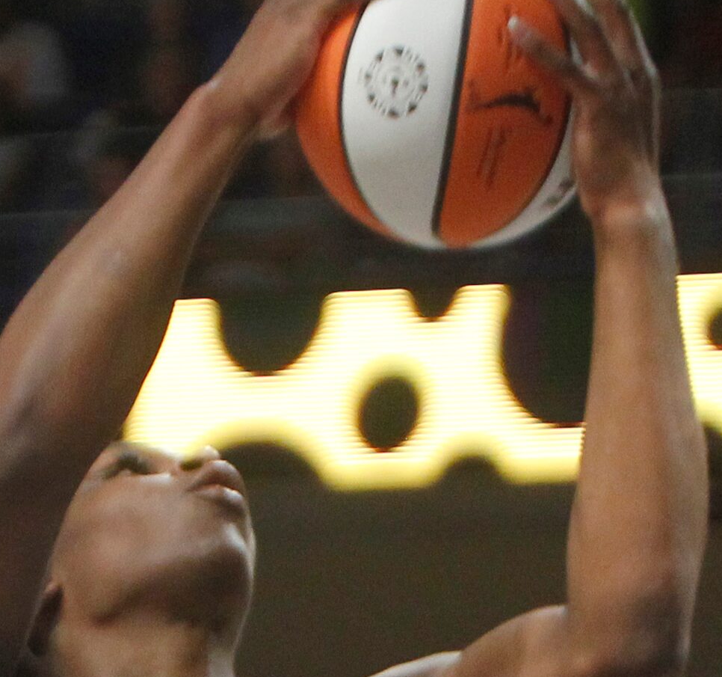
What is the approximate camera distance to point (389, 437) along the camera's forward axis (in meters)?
10.1

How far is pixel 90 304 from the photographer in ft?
12.1

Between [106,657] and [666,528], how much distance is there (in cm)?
77

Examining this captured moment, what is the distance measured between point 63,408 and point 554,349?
642 centimetres

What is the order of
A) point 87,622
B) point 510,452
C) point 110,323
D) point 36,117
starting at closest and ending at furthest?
point 110,323 < point 87,622 < point 510,452 < point 36,117

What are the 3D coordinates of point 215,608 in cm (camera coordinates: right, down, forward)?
(-14, 26, 438)

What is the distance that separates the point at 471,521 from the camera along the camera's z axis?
10258mm

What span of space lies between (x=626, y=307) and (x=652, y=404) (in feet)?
0.32

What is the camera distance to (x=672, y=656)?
387 centimetres

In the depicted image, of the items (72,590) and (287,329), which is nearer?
(72,590)

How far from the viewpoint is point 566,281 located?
401 inches

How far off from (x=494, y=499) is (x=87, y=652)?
577cm

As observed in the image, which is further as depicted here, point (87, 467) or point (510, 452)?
point (510, 452)

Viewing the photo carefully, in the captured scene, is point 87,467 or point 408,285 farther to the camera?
point 408,285

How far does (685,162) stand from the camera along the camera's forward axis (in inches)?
432

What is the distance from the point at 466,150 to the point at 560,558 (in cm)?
624

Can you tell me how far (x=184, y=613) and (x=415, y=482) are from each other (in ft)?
18.8

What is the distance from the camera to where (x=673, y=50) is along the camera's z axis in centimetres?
1235

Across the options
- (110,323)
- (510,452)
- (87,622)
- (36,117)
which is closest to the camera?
(110,323)

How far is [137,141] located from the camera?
39.2 feet

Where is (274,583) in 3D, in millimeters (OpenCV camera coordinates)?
(-208, 592, 10821)

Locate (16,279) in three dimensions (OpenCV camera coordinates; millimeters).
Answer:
(-873, -150, 11367)

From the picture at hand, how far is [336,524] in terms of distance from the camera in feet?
34.3
